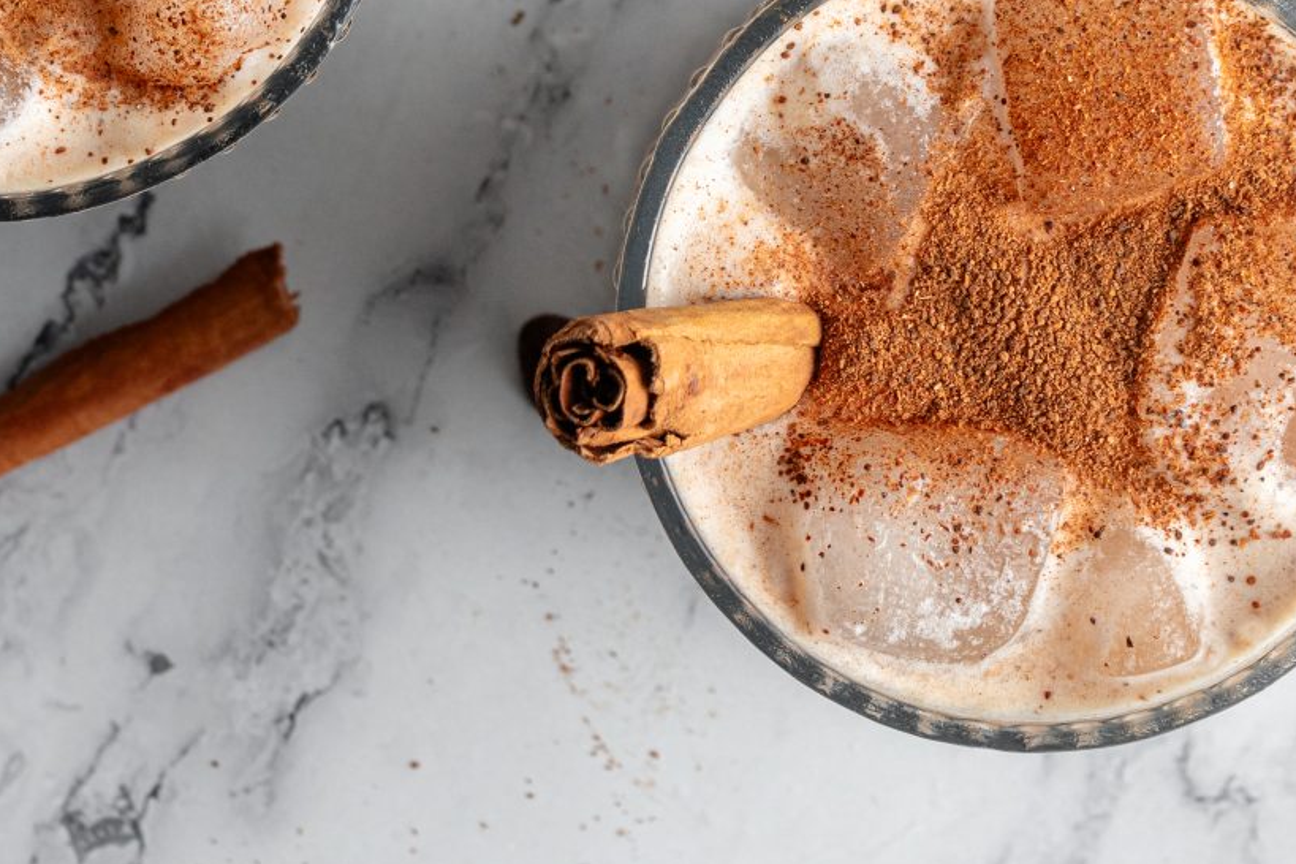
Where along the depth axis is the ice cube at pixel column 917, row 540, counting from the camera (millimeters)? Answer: Around 228 mm.
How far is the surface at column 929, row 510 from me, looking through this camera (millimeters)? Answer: Around 229 mm.
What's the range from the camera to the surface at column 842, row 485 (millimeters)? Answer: Around 231 mm.
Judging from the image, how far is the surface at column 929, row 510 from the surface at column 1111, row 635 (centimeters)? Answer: Around 2.3 cm.
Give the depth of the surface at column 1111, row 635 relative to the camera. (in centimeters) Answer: Around 23.2 cm.
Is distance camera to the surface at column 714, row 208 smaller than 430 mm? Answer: Yes.
